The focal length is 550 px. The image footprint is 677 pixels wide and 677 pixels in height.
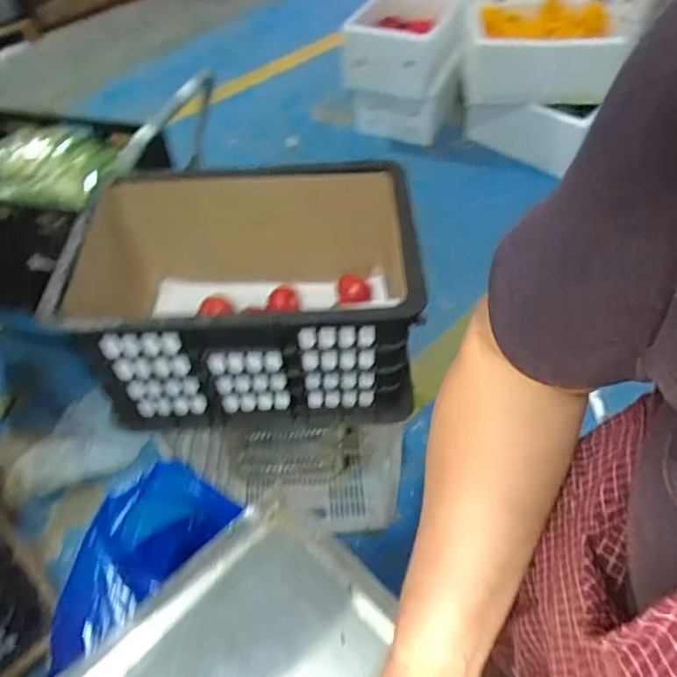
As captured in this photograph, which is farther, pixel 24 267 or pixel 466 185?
pixel 466 185

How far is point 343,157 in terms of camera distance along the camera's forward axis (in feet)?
7.737

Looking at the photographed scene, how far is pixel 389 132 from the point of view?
222.8 cm

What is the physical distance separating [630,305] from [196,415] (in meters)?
0.727

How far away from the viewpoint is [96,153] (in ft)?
4.354

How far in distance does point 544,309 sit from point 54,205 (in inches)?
48.03

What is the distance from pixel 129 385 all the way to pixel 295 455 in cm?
65.5

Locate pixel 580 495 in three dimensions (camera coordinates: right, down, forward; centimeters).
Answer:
(15.2, 9.8, 34.3)

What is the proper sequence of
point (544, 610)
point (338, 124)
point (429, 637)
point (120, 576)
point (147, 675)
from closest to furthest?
1. point (429, 637)
2. point (544, 610)
3. point (147, 675)
4. point (120, 576)
5. point (338, 124)

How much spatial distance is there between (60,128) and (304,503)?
3.600 feet

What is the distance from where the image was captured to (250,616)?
51.0 centimetres

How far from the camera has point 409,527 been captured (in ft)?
4.281

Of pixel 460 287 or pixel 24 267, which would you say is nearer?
pixel 24 267

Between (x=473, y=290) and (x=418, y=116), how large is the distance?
0.801 m

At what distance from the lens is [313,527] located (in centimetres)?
55.0

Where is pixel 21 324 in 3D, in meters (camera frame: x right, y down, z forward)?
(-0.876, -0.038, 1.510)

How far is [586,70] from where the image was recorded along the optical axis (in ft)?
6.098

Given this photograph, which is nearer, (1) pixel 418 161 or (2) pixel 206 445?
(2) pixel 206 445

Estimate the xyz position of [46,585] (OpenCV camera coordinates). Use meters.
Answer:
(-0.618, 0.522, 1.156)

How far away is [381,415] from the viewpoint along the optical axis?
85.1cm

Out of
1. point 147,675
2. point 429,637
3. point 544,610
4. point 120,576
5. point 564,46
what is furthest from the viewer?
point 564,46

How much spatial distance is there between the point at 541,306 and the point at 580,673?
0.671ft

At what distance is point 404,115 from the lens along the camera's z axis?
215.5 centimetres
